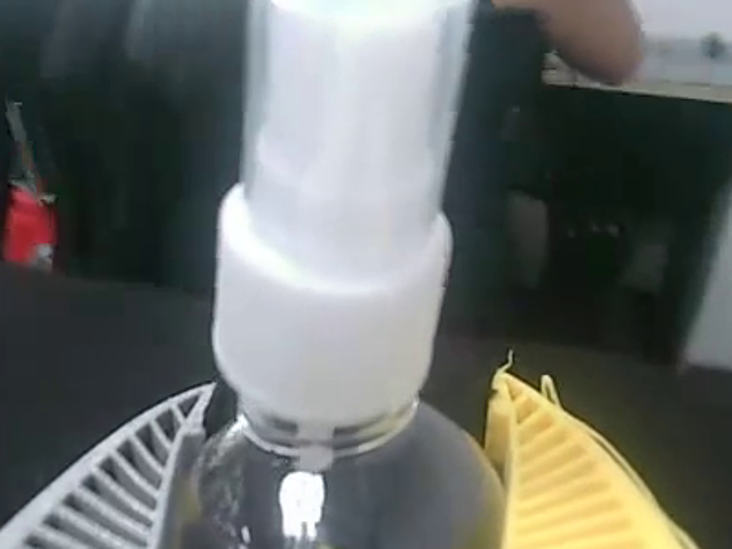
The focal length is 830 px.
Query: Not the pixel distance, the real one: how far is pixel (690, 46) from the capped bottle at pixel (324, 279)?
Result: about 71 inches
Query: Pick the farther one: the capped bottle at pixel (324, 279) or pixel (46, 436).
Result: pixel (46, 436)
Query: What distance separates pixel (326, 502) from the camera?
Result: about 4 inches
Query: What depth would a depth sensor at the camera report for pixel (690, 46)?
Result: about 67 inches
